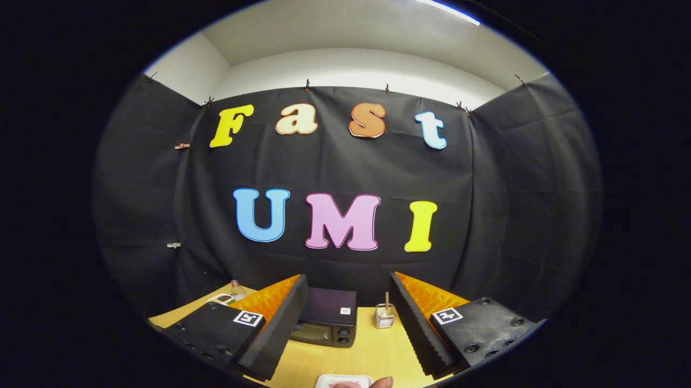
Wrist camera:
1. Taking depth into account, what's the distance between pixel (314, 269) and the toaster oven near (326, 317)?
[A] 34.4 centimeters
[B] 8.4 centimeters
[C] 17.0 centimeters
[A] 34.4 centimeters
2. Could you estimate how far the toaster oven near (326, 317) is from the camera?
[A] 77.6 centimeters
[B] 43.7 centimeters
[B] 43.7 centimeters
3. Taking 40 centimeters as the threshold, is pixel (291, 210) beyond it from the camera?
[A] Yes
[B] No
[A] Yes
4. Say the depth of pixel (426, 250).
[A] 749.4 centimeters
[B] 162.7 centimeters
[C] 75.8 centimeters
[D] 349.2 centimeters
[C] 75.8 centimeters
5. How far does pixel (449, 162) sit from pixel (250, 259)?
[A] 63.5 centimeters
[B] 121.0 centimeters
[B] 121.0 centimeters
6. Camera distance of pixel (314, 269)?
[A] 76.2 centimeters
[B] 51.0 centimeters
[A] 76.2 centimeters
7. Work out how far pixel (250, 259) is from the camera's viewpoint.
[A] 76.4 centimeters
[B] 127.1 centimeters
[A] 76.4 centimeters
